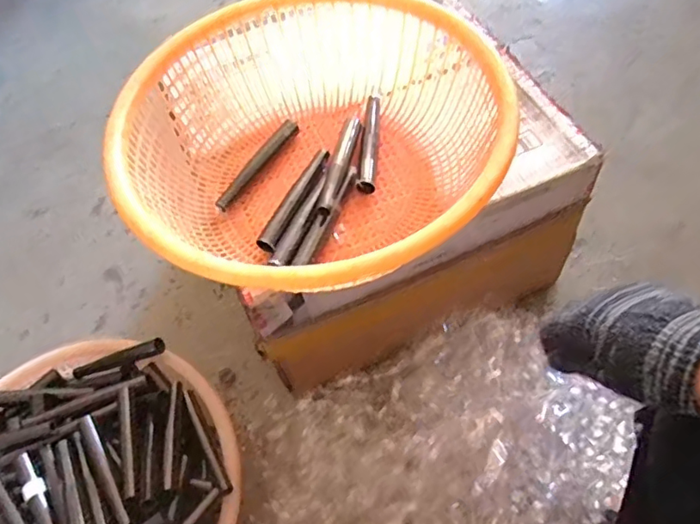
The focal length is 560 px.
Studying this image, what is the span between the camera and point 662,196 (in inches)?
37.81

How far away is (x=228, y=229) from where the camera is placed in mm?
641

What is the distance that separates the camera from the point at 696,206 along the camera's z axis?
0.949 metres

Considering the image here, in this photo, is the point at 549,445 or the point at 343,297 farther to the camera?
the point at 549,445

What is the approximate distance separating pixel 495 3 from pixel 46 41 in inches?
40.90

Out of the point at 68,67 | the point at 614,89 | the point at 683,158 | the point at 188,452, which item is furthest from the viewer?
the point at 68,67

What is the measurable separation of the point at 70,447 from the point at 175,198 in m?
0.323

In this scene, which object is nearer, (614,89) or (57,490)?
(57,490)

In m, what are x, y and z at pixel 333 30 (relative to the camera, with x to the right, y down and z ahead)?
(-0.021, -0.285, 0.690)

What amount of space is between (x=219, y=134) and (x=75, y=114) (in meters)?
0.658

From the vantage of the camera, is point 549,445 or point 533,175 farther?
point 549,445

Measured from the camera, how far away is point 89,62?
1255 mm

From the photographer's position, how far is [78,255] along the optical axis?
995mm

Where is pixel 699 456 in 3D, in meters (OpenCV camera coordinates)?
(0.267, 0.149, 0.427)

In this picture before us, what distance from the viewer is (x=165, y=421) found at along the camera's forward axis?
69.9 cm

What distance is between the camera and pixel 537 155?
666mm

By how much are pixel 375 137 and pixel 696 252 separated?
2.129 feet

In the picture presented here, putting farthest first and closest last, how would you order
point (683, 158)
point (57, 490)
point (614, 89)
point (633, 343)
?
point (614, 89) → point (683, 158) → point (57, 490) → point (633, 343)

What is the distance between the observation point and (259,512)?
2.473ft

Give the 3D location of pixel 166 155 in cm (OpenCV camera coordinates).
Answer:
(-20.8, -12.1, 63.4)

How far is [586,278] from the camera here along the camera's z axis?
914mm

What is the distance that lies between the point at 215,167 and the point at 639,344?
1.687 feet

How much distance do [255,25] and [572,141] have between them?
16.01 inches
